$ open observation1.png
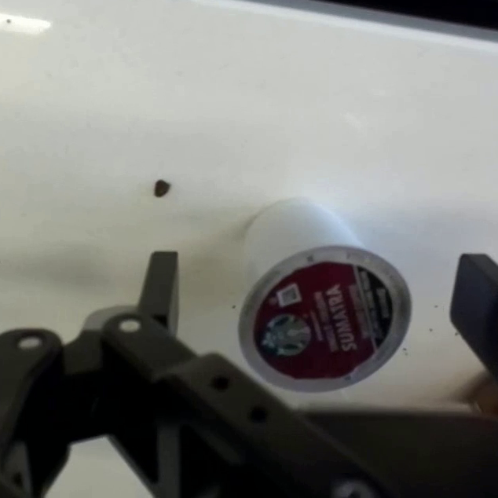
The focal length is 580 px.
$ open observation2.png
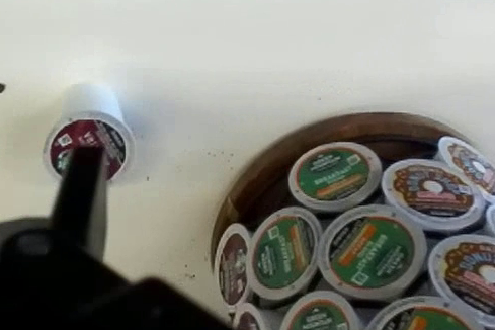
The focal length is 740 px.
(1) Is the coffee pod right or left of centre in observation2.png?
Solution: Left
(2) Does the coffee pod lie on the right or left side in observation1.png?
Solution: Right
